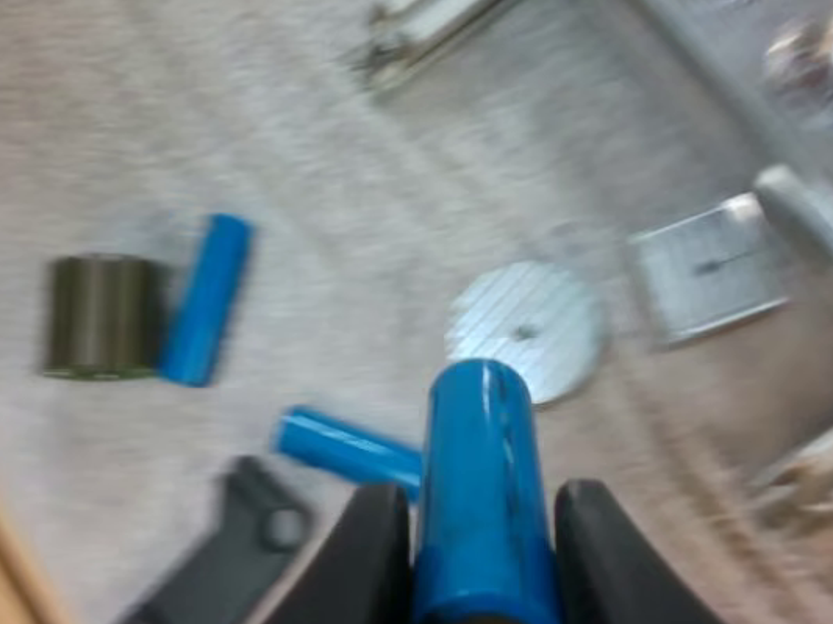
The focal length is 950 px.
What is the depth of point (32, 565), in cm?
35.1
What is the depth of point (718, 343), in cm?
33.9
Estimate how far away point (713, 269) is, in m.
0.32
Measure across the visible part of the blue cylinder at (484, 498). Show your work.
Physical span ≈ 1.4 cm
Edges: (421, 498), (544, 498)
Apparent span = 544 - 421 = 123 px
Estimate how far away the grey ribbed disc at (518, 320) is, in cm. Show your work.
Physical span ≈ 5.0 cm
Edges: (464, 292), (597, 361)
Apparent span = sqrt((597 - 464)^2 + (361 - 292)^2) = 150 px
Distance = focal length * physical span / apparent span = 950 * 5.0 / 150 = 31.7 cm
